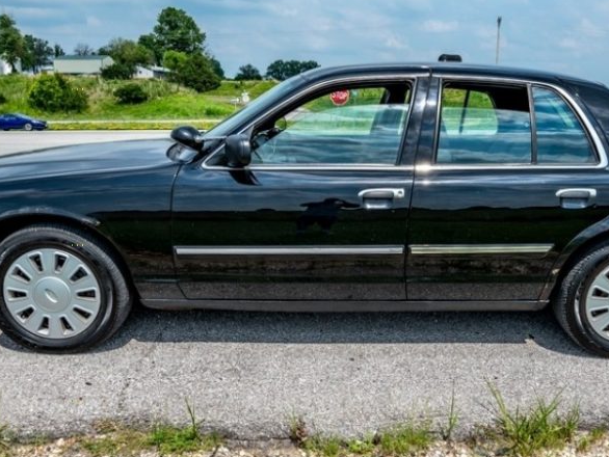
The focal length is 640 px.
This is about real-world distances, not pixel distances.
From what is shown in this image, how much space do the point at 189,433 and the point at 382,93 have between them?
1.99 metres

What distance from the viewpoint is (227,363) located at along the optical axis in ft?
11.3

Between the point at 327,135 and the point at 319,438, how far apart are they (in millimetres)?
1617

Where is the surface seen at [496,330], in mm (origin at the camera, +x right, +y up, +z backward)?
(1173, -626, -3806)

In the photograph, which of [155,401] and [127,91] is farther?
[127,91]

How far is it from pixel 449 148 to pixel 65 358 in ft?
7.75

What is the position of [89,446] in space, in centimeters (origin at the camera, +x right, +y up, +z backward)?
(-89, -91, -274)

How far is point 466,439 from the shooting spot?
8.81ft

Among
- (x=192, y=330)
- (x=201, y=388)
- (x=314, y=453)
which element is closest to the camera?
(x=314, y=453)

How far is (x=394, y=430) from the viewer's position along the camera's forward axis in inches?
108

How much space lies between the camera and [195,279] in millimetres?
3517

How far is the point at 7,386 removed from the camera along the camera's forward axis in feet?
10.6

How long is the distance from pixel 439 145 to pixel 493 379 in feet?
4.13

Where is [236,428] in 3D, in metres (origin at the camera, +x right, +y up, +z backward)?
(-0.30, -0.88, -2.81)

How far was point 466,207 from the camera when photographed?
329cm

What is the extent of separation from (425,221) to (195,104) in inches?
1832

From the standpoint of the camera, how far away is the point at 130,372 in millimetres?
3365

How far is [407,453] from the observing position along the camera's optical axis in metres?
2.61

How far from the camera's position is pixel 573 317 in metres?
3.38

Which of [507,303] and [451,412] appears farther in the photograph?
[507,303]

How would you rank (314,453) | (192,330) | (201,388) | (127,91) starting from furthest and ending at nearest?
(127,91)
(192,330)
(201,388)
(314,453)

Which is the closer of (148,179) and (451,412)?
(451,412)

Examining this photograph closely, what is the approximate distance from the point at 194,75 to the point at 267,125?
193 feet
